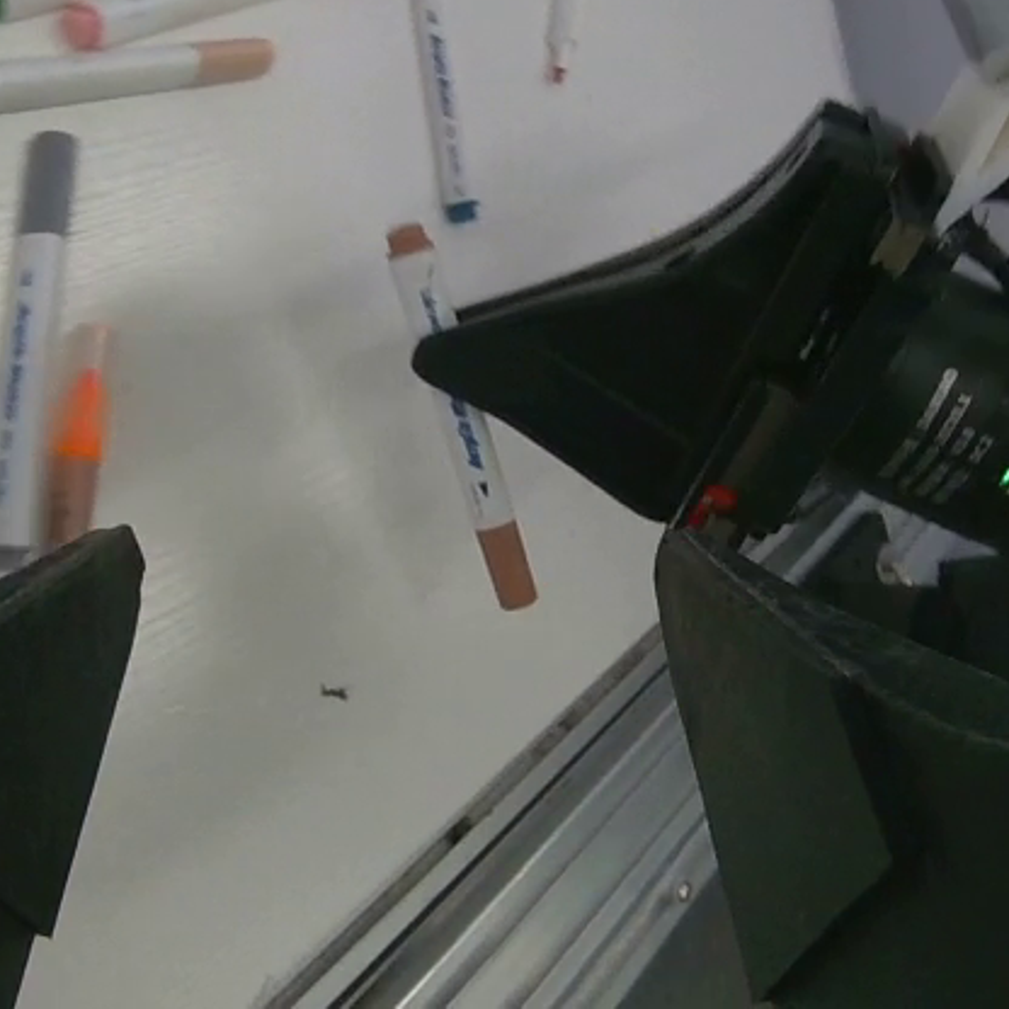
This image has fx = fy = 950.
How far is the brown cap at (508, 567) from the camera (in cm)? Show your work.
Physical size: about 2.6 cm
Edges: (496, 529), (522, 607)
Apparent size = sqrt((522 - 496)^2 + (607 - 529)^2) = 82 px
Distance = focal length * physical size / apparent size = 950 * 2.6 / 82 = 30.1 cm
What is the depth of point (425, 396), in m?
0.361
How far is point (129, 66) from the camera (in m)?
0.280
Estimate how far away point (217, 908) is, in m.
0.289
